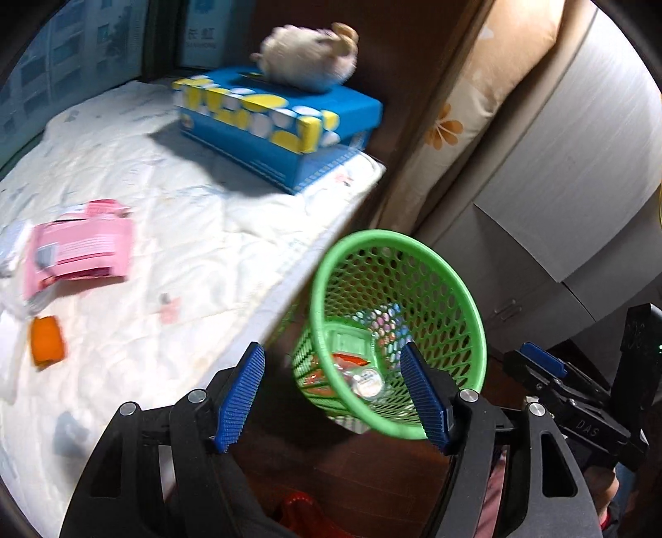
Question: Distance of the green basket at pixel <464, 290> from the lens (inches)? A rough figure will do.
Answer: about 14 inches

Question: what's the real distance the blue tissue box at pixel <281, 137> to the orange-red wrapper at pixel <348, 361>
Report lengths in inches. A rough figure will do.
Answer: about 16 inches

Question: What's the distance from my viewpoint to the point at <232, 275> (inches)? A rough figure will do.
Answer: about 7 inches

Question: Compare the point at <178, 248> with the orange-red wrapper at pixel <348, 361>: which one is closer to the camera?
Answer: the point at <178, 248>

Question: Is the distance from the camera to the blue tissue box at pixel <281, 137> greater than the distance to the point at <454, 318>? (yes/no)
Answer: no

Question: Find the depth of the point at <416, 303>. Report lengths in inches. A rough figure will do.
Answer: about 17 inches

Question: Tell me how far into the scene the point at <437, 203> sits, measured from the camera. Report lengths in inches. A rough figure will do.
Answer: about 32 inches

